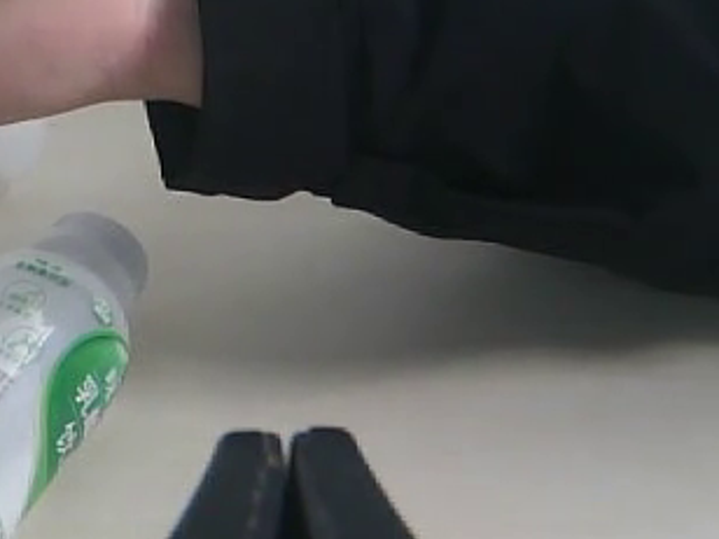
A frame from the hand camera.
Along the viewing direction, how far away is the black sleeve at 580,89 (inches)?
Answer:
About 12.5 inches
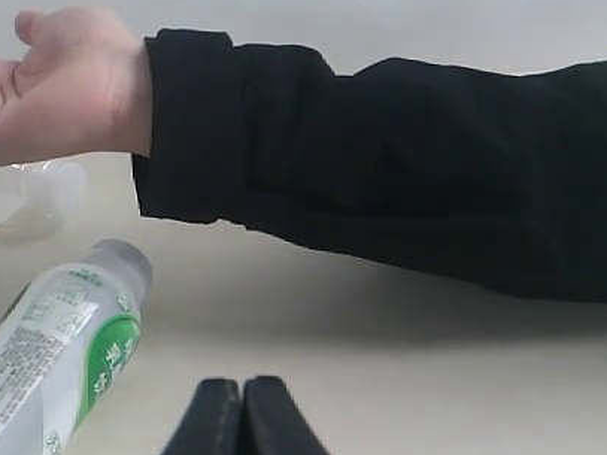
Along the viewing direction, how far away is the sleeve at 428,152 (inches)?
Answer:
About 12.3 inches
